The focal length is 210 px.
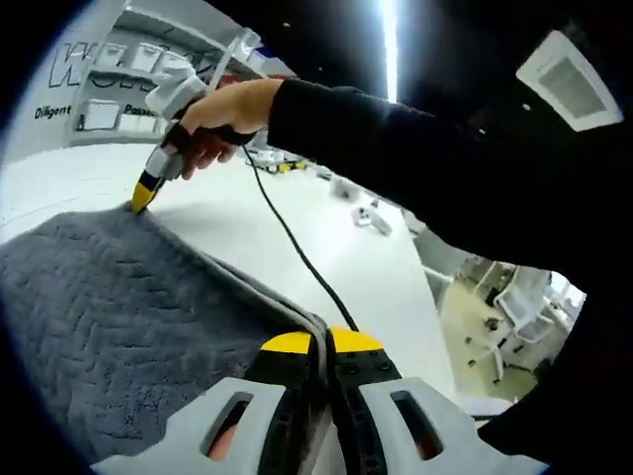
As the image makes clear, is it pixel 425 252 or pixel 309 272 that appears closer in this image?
pixel 309 272

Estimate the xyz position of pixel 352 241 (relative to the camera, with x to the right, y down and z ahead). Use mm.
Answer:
(69, 10, 446)

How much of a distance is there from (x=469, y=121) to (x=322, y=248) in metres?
4.105

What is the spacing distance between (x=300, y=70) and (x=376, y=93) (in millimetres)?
1668

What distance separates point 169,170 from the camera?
19.5cm

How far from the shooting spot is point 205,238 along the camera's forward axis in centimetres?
24.4

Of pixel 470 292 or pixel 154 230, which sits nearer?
pixel 154 230

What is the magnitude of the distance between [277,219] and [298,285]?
0.661ft

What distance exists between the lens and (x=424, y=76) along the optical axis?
2.161 meters

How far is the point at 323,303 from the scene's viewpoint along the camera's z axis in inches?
8.80

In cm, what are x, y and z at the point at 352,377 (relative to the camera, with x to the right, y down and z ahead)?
(1.1, 5.0, 6.2)

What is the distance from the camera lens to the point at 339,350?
0.263 feet

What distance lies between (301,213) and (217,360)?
408 millimetres

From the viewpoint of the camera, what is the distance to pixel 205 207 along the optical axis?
32.9cm

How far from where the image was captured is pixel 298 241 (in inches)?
13.59

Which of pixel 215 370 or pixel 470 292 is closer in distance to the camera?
pixel 215 370

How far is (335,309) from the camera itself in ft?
0.725

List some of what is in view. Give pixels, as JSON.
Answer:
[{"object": "grey towel", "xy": [120, 317]}, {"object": "black cable", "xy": [298, 247]}]
